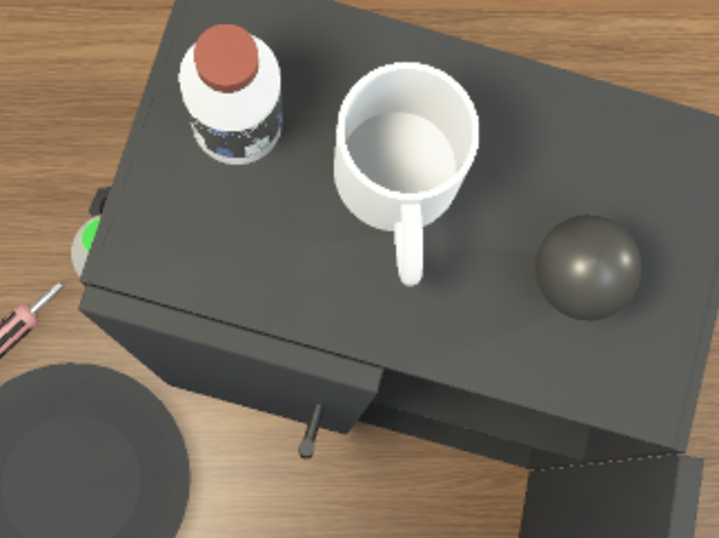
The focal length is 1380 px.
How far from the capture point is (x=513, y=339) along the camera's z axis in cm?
74.8

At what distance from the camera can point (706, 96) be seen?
131.1cm

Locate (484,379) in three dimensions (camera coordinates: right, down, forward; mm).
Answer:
(67, 59, 743)

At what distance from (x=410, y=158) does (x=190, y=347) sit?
0.536 ft

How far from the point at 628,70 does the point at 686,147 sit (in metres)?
0.562

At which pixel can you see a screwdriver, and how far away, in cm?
(3, 336), 122.4 cm

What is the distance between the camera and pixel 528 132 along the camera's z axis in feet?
2.516

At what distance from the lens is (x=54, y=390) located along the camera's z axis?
1.229 m

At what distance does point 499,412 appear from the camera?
0.994 meters

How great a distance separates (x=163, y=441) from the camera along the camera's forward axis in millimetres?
1223

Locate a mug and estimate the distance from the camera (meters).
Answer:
(404,152), 0.758 meters

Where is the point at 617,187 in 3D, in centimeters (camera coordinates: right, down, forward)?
(14.5, -4.5, 76.4)

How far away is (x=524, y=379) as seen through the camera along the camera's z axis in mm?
744

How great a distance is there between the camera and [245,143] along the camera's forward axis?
0.715 meters

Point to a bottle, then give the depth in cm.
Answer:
(232, 94), 65.9 cm
